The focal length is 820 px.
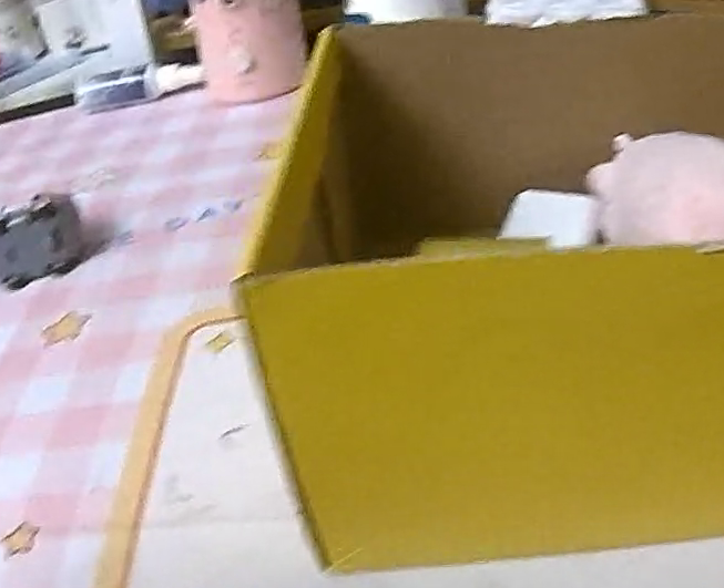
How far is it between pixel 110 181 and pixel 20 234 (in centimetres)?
12.9

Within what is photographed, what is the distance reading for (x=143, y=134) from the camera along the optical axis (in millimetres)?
653

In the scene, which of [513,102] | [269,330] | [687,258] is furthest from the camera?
[513,102]

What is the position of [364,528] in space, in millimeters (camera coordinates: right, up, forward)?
(0, -75, 261)

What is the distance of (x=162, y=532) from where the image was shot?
302 mm

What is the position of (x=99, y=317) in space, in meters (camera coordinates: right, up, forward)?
(-0.142, -0.008, 0.435)

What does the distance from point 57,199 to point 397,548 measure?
12.97 inches

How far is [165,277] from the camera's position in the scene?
456 mm

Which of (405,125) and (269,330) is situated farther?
(405,125)

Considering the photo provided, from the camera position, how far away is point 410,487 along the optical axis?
9.76 inches

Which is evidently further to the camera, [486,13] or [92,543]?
[486,13]

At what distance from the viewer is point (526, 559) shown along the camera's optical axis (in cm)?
26.5

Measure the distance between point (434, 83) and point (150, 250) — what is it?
197 mm

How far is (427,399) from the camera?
22.6 cm

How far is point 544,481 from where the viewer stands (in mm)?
243

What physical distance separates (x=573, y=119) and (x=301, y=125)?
0.548 ft

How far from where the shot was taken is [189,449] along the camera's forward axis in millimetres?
338

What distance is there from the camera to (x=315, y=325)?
213 mm

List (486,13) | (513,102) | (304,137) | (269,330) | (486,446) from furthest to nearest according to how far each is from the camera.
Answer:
1. (486,13)
2. (513,102)
3. (304,137)
4. (486,446)
5. (269,330)

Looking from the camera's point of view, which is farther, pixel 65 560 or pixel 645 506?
pixel 65 560

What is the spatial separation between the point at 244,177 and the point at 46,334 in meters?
0.177

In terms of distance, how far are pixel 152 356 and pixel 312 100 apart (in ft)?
0.506

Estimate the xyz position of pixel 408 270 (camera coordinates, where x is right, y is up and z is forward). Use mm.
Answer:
(11, 6, 202)
